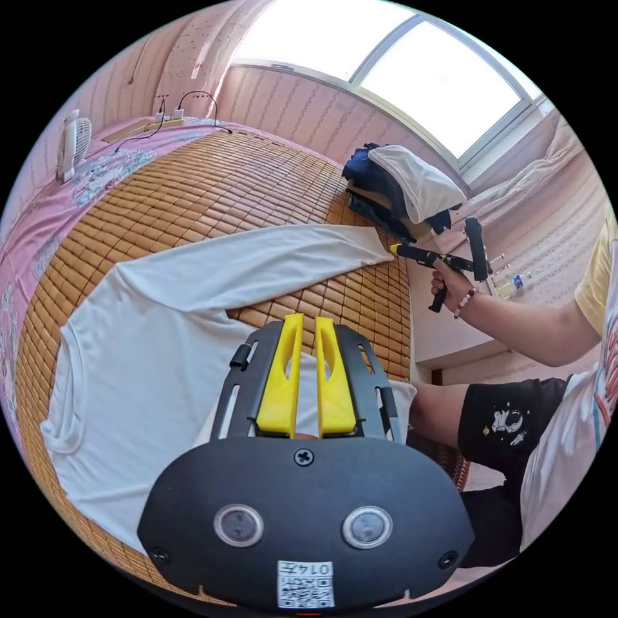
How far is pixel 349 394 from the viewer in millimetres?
71

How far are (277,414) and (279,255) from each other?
278mm

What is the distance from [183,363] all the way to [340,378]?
0.630 ft

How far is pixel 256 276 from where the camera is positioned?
0.265 m

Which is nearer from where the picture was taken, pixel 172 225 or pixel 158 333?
pixel 158 333

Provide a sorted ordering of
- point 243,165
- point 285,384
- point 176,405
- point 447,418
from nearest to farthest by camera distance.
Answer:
point 285,384 < point 176,405 < point 447,418 < point 243,165

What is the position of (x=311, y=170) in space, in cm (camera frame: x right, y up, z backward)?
(-0.2, 49.1, -50.0)

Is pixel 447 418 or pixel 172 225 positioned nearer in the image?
pixel 172 225

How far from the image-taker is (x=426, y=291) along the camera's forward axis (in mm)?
1279

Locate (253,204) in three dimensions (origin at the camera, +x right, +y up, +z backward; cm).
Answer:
(-12.2, 23.3, -32.8)

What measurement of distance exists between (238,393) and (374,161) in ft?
1.840

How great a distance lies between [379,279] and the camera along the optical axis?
15.57 inches

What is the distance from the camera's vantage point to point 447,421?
0.287 metres

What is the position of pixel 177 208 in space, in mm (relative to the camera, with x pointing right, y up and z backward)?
(-253, 201, -250)

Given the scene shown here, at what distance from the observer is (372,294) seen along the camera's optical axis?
36.1 centimetres

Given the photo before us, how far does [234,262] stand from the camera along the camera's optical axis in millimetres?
258

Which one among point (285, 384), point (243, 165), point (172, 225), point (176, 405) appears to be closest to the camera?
point (285, 384)

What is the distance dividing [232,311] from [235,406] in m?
0.186

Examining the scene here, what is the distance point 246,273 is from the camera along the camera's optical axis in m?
0.260

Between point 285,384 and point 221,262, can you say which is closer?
point 285,384

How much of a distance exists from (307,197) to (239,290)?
12.98 inches

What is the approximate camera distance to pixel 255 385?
0.072 meters

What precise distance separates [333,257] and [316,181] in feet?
1.067
